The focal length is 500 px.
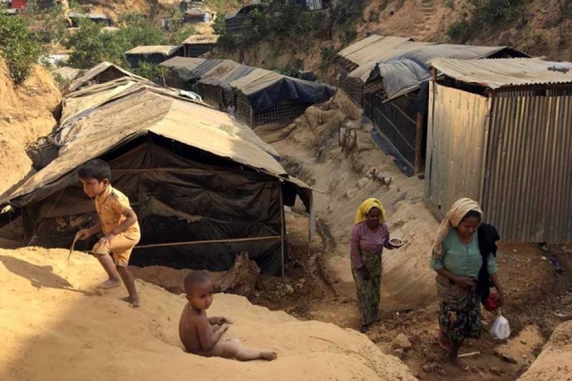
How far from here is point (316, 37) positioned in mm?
29094

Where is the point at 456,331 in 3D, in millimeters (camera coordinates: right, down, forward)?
(1551, 1280, 4578)

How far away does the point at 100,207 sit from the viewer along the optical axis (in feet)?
14.4

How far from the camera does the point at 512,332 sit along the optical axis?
5.38 meters

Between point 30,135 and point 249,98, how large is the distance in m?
8.85

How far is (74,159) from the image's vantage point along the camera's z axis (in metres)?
7.57

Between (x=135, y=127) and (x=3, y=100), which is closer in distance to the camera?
(x=135, y=127)

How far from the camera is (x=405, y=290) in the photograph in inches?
285

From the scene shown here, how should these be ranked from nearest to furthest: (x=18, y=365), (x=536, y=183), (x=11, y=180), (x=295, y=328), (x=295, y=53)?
(x=18, y=365) → (x=295, y=328) → (x=536, y=183) → (x=11, y=180) → (x=295, y=53)

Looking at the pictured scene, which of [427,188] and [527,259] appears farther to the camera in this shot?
[427,188]

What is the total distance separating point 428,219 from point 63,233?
5.68 m

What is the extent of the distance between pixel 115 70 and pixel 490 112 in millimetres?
18942

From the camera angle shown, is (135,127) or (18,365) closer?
(18,365)

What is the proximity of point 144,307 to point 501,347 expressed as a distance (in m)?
3.58

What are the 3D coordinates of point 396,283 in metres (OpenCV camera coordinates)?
(1.66, 1.40, 7.56)

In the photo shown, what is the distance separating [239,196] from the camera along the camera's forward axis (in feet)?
26.2

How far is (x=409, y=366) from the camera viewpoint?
4.88 meters

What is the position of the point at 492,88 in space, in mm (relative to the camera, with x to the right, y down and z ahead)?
(2394, -1180, 5828)

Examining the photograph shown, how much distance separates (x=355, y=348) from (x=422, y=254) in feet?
12.6

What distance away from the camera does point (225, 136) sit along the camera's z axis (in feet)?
31.2

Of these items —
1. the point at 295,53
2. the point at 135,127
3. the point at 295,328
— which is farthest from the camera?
the point at 295,53

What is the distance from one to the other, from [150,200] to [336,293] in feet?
10.5

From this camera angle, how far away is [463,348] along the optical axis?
5.20 m
